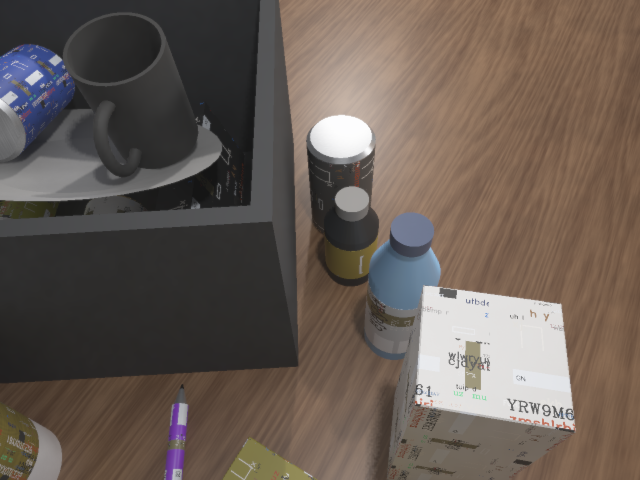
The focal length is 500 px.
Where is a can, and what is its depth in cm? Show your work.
Location: (338, 161)
Edge pixels: (309, 175), (373, 171)
Size in the image = √((373 − 309)² + (175 − 171)²) = 64 px
Real size ≈ 6.2 cm
Distance from the camera = focal length × real size / size in the image = 500 × 6.2 / 64 = 48.4 cm
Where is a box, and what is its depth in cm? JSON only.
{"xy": [480, 388], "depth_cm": 25.2}
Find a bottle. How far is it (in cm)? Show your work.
Location: (350, 237)
Edge pixels: (324, 236), (377, 236)
Size in the image = 377 − 324 = 53 px
Real size ≈ 4.9 cm
Distance from the camera = focal length × real size / size in the image = 500 × 4.9 / 53 = 46.2 cm
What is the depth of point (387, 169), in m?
0.61
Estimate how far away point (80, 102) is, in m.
0.56
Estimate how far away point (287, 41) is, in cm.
77.5
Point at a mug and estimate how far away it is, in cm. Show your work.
Location: (137, 102)
Edge pixels: (91, 107), (178, 74)
Size in the image = √((178 − 91)² + (107 − 74)²) = 93 px
Real size ≈ 7.0 cm
Distance from the camera = focal length × real size / size in the image = 500 × 7.0 / 93 = 37.6 cm
